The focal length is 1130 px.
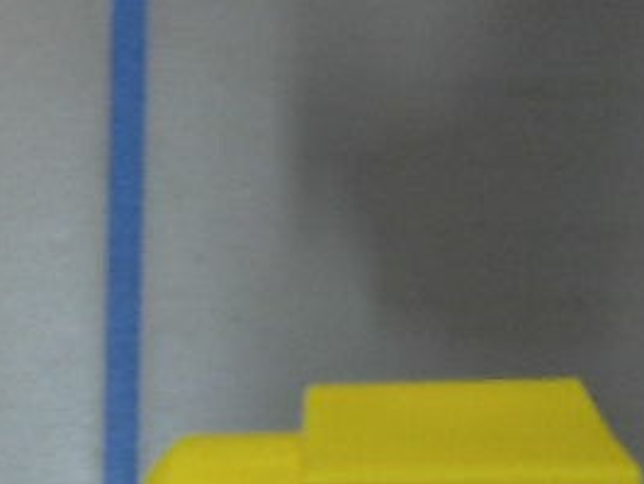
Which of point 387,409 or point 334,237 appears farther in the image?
point 334,237

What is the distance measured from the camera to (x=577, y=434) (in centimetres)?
14.5

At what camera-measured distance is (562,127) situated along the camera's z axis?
0.315 m

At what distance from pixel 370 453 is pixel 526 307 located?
7.44 inches

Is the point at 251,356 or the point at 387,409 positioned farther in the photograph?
the point at 251,356

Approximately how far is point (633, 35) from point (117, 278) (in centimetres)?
15.9

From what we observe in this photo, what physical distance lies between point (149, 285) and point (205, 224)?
2.4cm

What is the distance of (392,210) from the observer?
1.047ft

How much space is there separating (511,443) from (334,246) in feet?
0.593

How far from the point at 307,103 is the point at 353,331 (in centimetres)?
6.7

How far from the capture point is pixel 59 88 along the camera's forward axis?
31.4cm

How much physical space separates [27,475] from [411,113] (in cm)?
15.4

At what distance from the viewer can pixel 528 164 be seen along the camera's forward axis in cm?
31.7

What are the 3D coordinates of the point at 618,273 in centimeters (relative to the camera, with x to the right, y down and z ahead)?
(8.4, 0.9, 32.2)

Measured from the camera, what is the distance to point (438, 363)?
326 mm

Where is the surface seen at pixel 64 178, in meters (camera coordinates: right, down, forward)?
(-0.073, -0.018, 0.318)

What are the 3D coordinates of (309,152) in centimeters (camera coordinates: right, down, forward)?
(-0.3, -2.5, 31.6)

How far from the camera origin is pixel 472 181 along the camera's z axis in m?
0.318

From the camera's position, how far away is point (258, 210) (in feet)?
1.047

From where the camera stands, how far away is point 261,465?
155mm

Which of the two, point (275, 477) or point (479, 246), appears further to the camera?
point (479, 246)
